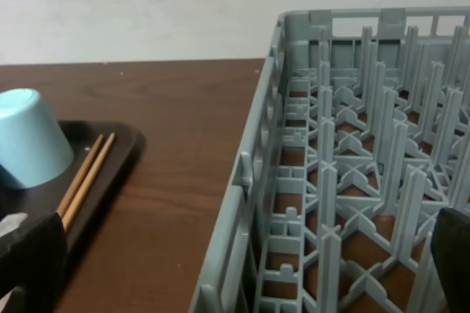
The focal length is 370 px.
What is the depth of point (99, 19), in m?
0.620
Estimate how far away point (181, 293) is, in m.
0.264
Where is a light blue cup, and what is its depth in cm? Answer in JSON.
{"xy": [29, 148], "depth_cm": 35.7}
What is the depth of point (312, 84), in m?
0.501
